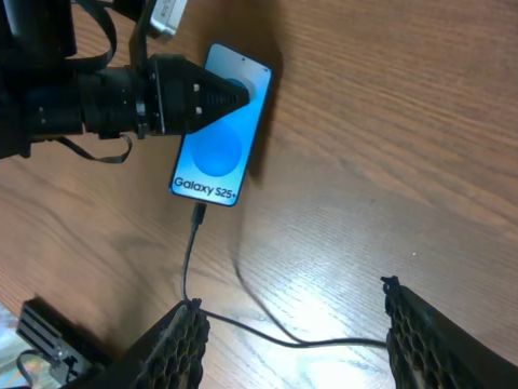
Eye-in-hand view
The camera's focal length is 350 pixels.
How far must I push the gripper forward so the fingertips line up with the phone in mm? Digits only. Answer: 265
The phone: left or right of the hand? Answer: left
